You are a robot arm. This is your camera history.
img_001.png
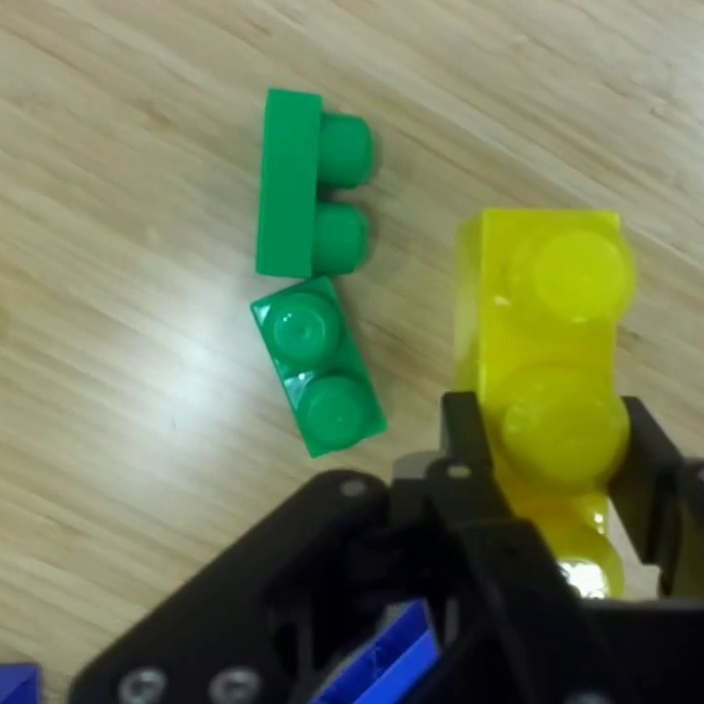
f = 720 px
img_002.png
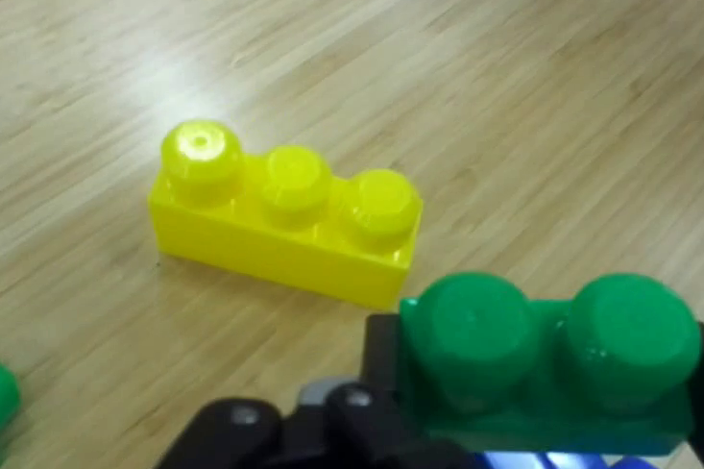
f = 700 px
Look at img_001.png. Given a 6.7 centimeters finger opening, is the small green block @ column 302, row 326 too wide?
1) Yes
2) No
2
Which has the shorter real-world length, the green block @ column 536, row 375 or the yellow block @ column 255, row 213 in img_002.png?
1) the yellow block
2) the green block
2
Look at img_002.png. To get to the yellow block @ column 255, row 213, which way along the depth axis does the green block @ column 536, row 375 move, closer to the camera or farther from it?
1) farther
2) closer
1
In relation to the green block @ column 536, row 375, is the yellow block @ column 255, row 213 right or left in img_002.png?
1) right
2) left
2
